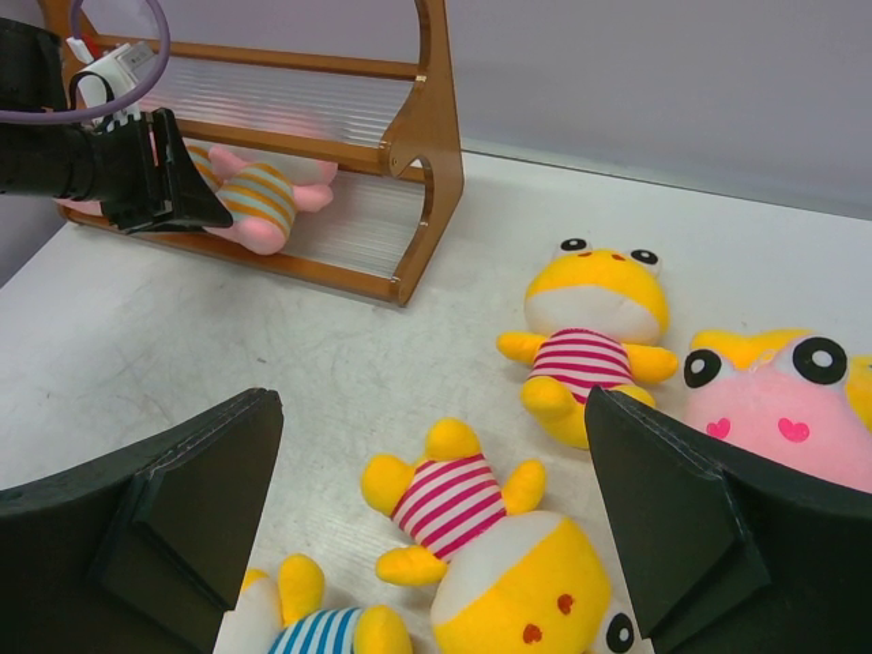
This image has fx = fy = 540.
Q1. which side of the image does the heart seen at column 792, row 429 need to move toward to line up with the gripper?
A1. Left

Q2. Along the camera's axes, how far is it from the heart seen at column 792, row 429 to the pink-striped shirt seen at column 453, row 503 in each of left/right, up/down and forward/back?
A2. 19.1 cm left, 6.4 cm down, 6.9 cm forward

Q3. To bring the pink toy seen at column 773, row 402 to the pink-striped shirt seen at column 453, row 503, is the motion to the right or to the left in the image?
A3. Left

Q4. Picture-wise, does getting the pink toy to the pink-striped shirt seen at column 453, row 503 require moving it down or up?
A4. Down

